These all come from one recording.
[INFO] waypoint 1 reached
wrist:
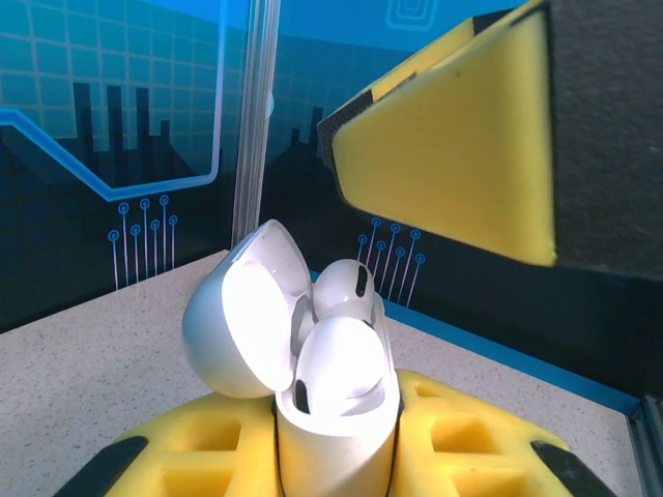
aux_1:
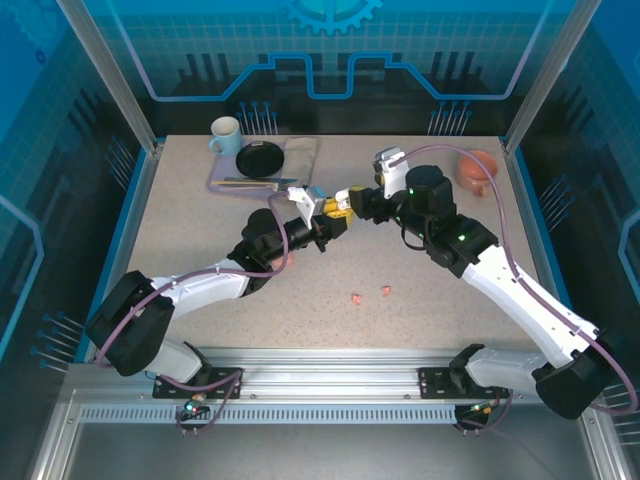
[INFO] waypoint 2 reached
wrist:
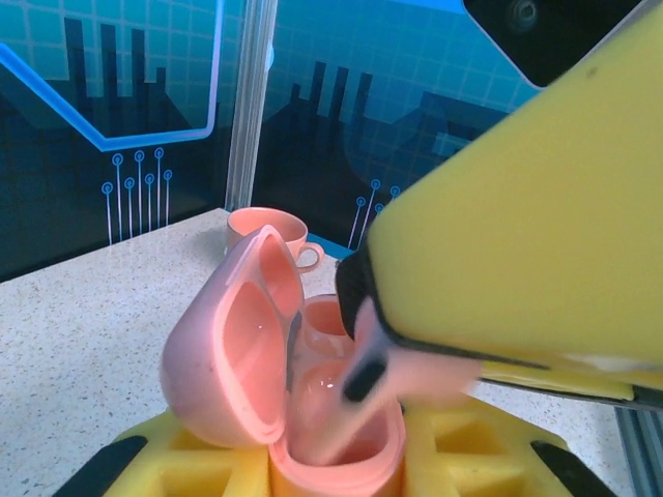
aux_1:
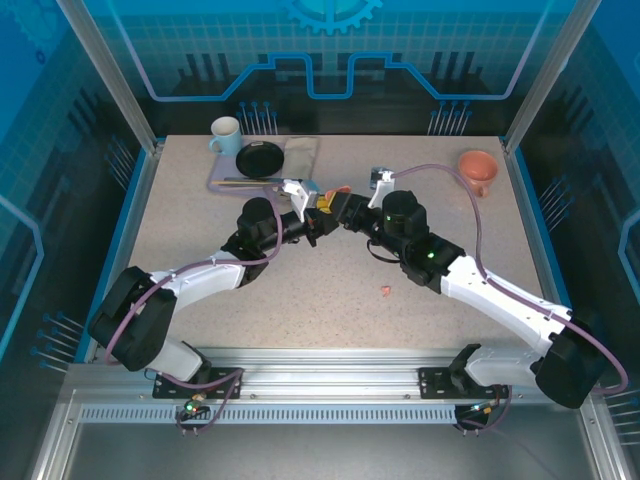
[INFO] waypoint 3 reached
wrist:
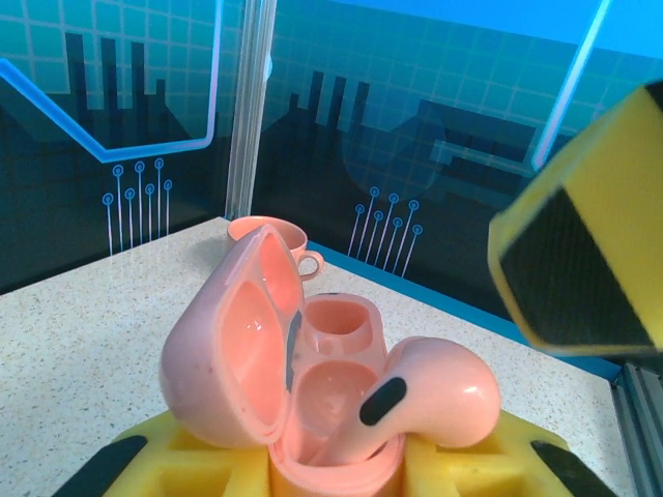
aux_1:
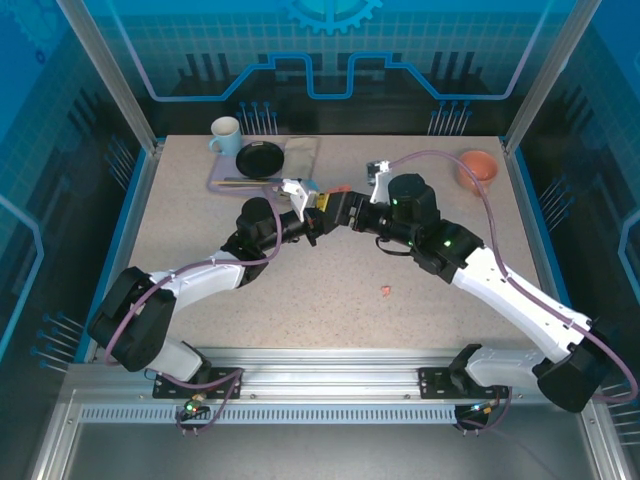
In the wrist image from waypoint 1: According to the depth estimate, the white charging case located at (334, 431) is 6.0 centimetres from the camera.
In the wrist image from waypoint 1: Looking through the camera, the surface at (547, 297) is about 60.9 centimetres away.
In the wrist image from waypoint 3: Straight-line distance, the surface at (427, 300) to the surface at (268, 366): 64.1 centimetres.
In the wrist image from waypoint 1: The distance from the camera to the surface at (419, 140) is 6.3 centimetres.
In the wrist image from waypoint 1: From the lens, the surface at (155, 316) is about 57.0 centimetres away.
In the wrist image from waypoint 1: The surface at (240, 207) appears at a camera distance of 81.1 centimetres.
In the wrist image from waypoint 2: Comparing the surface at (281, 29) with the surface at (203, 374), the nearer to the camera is the surface at (203, 374).
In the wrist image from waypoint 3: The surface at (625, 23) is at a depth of 49.9 centimetres.
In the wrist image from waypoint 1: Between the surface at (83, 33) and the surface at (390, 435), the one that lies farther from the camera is the surface at (83, 33).
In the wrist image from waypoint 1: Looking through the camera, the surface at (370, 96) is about 12.8 centimetres away.
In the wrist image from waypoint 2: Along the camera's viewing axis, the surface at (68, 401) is 35.8 centimetres out.
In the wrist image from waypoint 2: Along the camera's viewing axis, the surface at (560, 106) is 3.7 centimetres out.
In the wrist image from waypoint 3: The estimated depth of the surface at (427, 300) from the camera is 68.2 centimetres.
